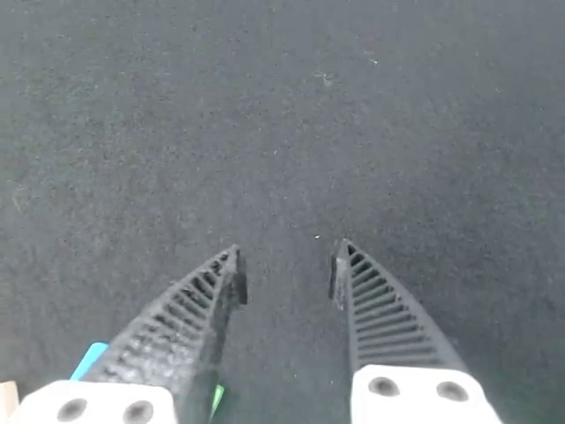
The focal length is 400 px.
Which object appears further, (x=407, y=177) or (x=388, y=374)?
(x=407, y=177)

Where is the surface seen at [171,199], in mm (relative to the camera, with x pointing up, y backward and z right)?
(3, -192, -51)

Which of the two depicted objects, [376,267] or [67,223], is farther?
[67,223]

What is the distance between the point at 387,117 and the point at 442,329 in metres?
0.10

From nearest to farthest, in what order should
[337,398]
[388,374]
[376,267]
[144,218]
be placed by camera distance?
[388,374] < [376,267] < [337,398] < [144,218]

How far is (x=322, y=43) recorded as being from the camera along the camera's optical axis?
0.21 metres

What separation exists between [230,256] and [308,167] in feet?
0.26

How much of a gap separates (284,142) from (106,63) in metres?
0.11

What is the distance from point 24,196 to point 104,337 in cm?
8.3

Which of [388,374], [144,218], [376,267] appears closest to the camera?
[388,374]

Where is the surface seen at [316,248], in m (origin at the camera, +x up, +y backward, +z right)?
(-0.019, -0.179, 0.017)

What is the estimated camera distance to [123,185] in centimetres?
19.6

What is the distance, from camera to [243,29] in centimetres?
21.6

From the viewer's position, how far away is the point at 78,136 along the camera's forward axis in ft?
0.68

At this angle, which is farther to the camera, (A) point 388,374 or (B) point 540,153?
(B) point 540,153

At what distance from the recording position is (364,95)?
0.648 ft

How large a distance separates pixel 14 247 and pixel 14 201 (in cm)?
2.3

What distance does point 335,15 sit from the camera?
0.698 ft

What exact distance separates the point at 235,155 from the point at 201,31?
3.02 inches

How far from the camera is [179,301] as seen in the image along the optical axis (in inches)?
4.04

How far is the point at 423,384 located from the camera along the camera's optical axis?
0.252ft

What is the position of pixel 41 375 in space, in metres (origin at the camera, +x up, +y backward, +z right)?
(-0.073, -0.174, -0.102)

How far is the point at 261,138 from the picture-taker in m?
0.20
